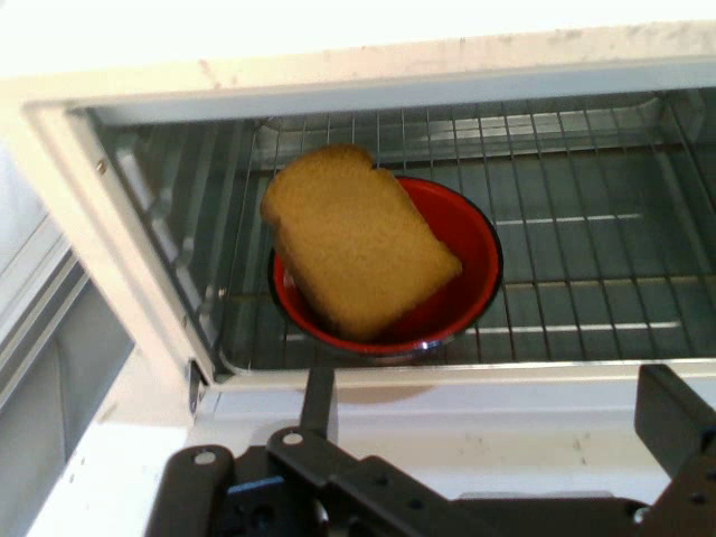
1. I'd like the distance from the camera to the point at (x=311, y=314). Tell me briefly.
Depth: 17.7 in.
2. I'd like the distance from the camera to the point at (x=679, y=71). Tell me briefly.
Depth: 10.7 in.
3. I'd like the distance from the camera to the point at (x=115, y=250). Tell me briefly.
Depth: 14.1 in.
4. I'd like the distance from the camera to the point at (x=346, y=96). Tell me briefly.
Depth: 11.4 in.
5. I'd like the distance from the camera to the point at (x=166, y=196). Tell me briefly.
Depth: 15.7 in.
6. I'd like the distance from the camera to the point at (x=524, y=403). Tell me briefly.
Depth: 17.6 in.
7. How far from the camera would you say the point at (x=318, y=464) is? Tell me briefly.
That's 4.8 in.
